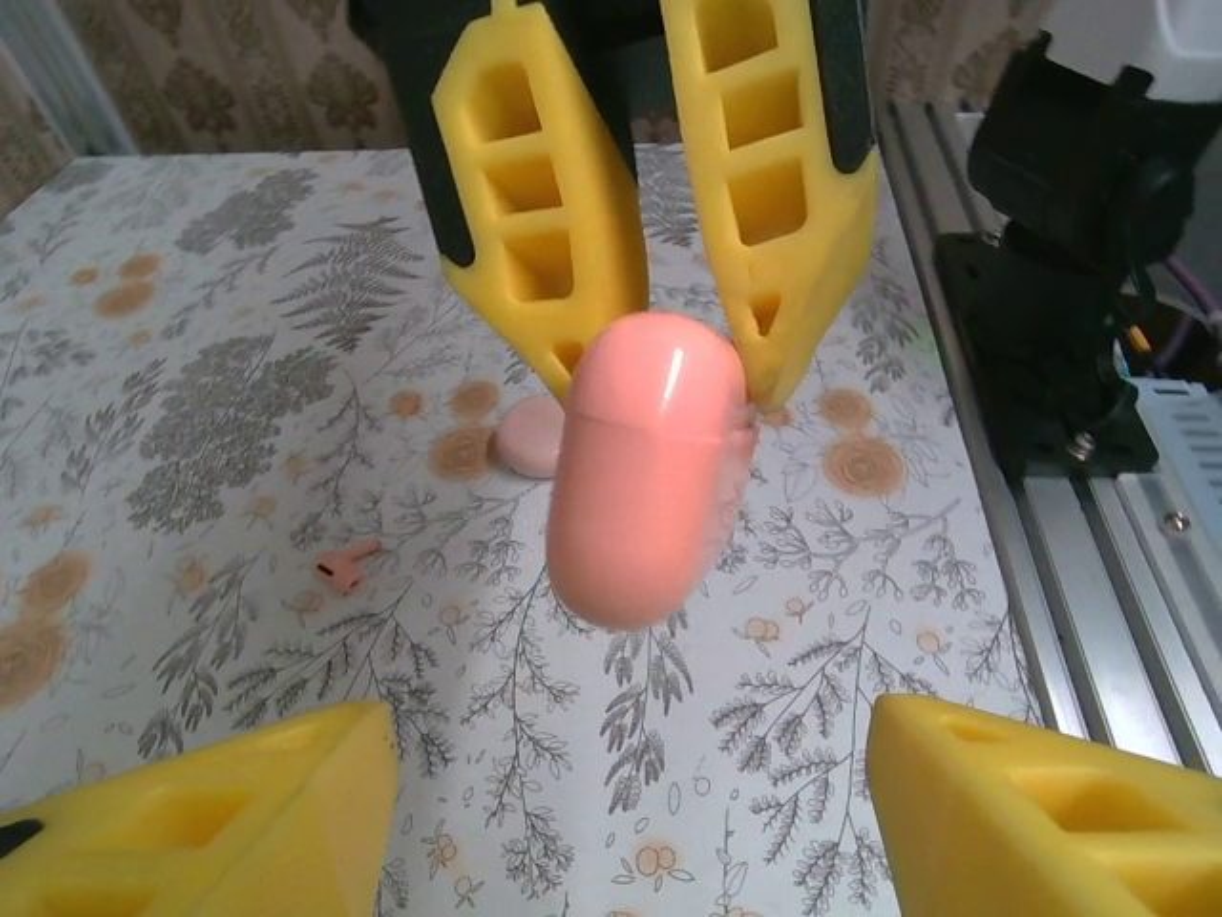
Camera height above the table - 28 cm.
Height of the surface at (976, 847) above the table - 21 cm.
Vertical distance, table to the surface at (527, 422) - 2 cm.
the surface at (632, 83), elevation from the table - 22 cm.
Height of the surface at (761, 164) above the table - 23 cm.
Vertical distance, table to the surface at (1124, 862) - 22 cm.
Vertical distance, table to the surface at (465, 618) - 0 cm.
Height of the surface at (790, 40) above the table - 25 cm.
